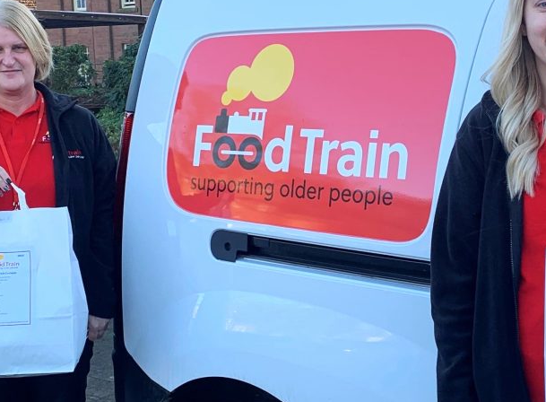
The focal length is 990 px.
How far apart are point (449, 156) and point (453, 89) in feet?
0.88

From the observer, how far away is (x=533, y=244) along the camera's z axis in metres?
2.00

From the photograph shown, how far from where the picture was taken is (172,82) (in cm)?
328

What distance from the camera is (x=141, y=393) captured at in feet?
11.0

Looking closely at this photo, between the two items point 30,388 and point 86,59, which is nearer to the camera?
point 30,388

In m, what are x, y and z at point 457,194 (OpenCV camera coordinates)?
(0.39, -0.01, 2.06)

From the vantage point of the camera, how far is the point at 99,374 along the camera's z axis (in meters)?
6.27

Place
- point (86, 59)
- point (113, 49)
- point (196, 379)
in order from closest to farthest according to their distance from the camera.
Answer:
point (196, 379) < point (86, 59) < point (113, 49)

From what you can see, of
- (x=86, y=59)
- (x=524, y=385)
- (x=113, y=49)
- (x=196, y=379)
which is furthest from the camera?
(x=113, y=49)

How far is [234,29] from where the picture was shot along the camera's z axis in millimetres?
3128

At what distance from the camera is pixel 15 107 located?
333 cm

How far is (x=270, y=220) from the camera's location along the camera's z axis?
9.55 ft

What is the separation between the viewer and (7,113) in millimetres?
3336

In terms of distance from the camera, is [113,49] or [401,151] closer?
[401,151]

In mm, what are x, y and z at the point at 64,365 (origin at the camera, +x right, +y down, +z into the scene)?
(-652, 515, 3127)

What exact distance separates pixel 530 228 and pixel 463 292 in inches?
8.0

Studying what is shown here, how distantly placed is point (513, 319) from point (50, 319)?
1.62 metres

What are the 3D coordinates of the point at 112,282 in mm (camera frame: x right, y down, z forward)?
(-545, 277, 3401)

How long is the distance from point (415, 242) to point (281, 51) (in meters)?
0.78

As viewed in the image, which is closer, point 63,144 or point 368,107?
point 368,107

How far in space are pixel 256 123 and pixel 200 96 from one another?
0.29 metres

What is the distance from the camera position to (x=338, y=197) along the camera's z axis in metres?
2.73

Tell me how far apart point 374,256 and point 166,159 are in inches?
36.1
